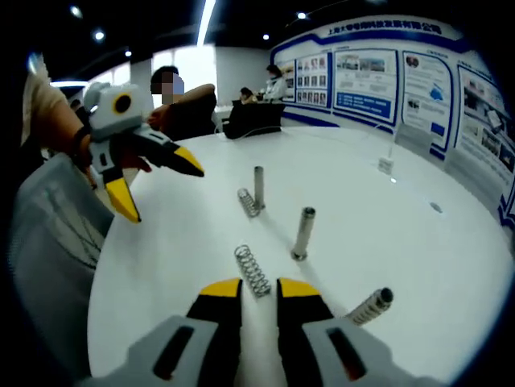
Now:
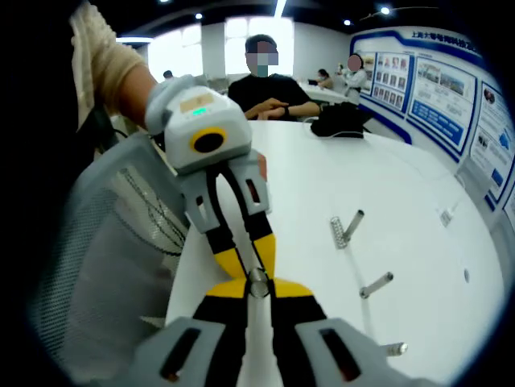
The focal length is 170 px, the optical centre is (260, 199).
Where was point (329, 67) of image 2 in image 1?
[252, 85]
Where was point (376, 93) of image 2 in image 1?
[299, 98]
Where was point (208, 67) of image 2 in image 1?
hidden
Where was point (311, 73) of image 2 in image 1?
[234, 94]
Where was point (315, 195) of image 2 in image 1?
[223, 181]
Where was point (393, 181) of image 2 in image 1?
[314, 153]
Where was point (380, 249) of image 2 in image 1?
hidden
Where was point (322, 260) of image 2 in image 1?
[233, 232]
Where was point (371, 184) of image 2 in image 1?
[287, 160]
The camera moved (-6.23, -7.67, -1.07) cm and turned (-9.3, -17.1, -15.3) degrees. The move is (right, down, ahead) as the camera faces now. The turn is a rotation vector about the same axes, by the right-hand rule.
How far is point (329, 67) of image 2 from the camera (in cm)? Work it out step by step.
In image 1: (252, 85)
Lens distortion: too large to triangulate
Depth by eye ~ 314.4 cm
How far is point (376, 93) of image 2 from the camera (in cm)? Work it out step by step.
In image 1: (299, 98)
Lens distortion: too large to triangulate
Depth by eye ~ 230.0 cm
